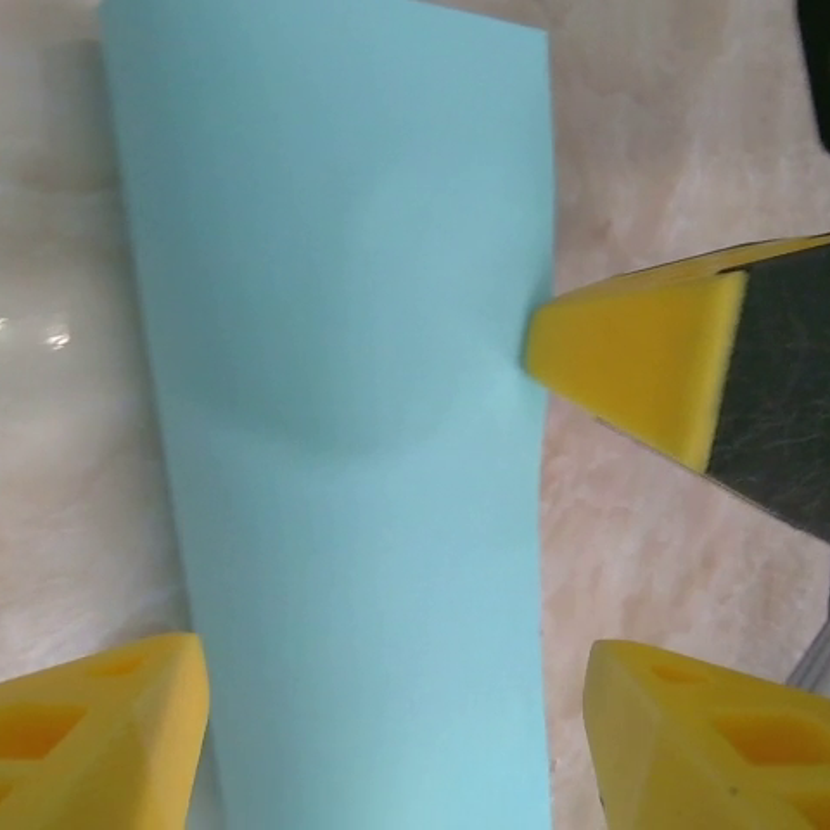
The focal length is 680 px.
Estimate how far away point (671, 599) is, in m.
0.345
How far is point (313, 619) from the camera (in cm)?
12.0
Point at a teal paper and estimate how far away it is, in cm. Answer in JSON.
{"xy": [339, 159], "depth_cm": 10.5}
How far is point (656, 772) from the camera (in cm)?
7.0
